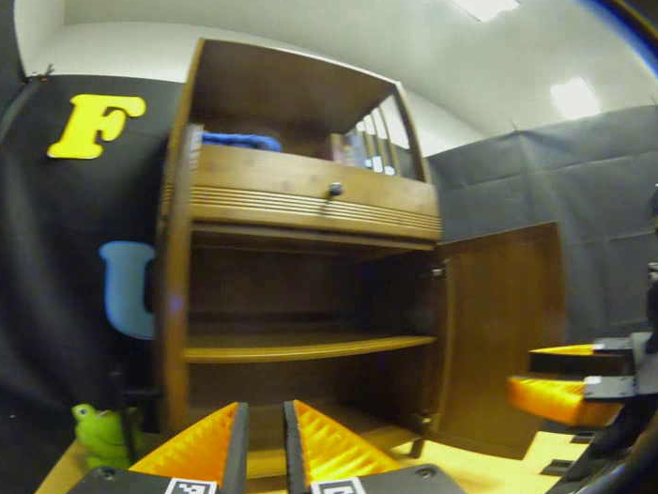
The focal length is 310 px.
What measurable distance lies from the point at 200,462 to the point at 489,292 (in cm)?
58.8

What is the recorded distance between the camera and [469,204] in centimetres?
138.8

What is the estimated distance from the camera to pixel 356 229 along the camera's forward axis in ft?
1.781

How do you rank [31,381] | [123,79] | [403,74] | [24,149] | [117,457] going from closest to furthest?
[117,457]
[31,381]
[24,149]
[123,79]
[403,74]

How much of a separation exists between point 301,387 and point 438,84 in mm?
2648

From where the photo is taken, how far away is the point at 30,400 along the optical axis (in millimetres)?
418

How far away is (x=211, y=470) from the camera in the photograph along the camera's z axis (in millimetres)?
56

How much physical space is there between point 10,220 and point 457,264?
1177 mm

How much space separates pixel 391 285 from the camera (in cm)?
76.6

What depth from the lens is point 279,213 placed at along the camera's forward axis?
0.480 meters

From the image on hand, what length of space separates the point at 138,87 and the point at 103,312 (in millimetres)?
904

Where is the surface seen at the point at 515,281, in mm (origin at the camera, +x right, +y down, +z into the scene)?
(358, 65, 486)

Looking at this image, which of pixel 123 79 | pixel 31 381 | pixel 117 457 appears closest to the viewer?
pixel 117 457

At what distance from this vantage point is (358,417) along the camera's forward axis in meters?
0.692

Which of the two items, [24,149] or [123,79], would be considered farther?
[123,79]

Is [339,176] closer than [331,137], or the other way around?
[339,176]

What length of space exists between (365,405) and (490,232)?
3.335ft

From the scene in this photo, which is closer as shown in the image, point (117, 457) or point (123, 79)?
point (117, 457)

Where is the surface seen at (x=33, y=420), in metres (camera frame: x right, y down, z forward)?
(-0.821, 0.586, 0.397)

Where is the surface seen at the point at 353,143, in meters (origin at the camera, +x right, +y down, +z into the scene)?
(0.090, -0.370, 0.902)

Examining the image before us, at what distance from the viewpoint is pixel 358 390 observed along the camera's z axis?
0.822m

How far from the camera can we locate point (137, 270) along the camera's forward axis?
690 mm

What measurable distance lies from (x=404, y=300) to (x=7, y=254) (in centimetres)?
110.5
